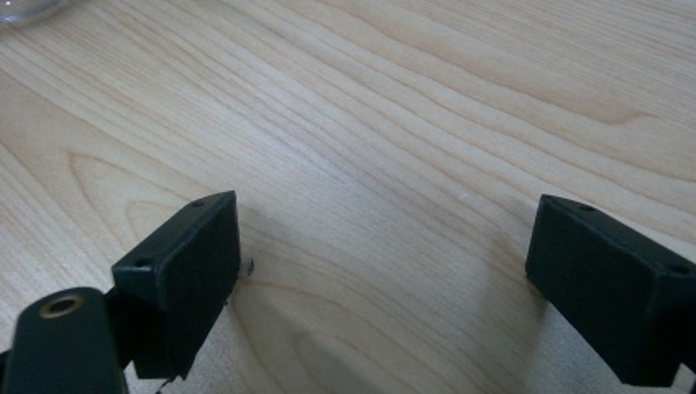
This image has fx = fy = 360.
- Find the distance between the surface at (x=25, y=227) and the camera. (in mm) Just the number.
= 110
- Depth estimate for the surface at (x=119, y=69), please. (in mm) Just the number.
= 139
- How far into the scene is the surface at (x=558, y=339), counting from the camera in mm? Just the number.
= 96
